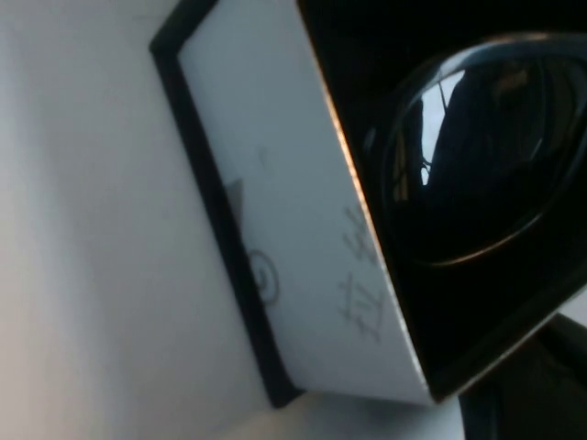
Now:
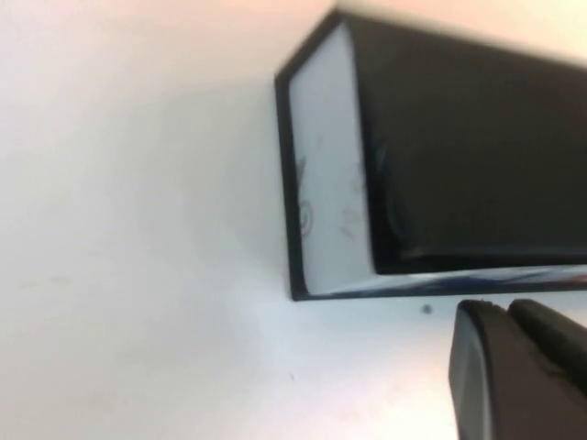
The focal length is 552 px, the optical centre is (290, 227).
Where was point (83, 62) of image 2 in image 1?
out of view
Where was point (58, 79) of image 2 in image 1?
out of view
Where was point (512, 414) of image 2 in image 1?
on the gripper
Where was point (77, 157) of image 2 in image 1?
out of view
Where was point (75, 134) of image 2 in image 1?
out of view
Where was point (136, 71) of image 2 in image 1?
out of view
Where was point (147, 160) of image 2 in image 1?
out of view
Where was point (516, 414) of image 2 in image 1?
on the gripper
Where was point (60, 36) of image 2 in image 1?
out of view
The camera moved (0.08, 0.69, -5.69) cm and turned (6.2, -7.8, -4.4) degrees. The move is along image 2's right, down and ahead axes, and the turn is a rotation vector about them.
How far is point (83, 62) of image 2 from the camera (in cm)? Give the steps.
Match in image 1: out of view, so can't triangulate
Estimated depth ≈ 14.4 cm
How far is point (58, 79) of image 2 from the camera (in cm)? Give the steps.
Match in image 1: out of view, so can't triangulate
Estimated depth ≈ 14.0 cm
